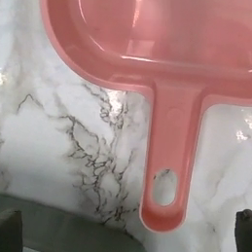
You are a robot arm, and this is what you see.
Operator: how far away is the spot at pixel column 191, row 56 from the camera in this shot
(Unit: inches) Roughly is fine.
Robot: The spot at pixel column 191, row 56 sits about 8 inches away.
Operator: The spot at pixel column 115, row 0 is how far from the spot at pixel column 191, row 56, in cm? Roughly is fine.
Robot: Close to 5 centimetres.
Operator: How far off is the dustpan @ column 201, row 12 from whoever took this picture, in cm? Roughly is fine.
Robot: It's 20 centimetres away.
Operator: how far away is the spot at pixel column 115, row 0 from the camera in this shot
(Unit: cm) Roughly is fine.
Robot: Roughly 21 centimetres.
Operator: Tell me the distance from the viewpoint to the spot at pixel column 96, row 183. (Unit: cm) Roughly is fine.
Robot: The depth is 26 centimetres.
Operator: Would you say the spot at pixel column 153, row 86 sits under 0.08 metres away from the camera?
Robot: no
